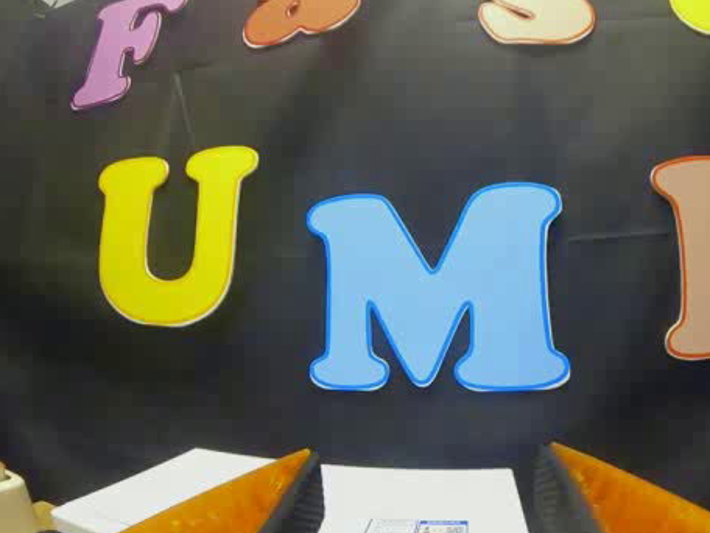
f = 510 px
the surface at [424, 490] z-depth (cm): 46.8
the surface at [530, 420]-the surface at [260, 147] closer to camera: surface at [530, 420]
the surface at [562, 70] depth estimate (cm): 61.0
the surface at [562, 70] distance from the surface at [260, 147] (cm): 45.3
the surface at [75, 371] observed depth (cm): 76.1
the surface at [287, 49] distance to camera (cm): 75.6
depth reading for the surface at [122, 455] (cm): 72.1
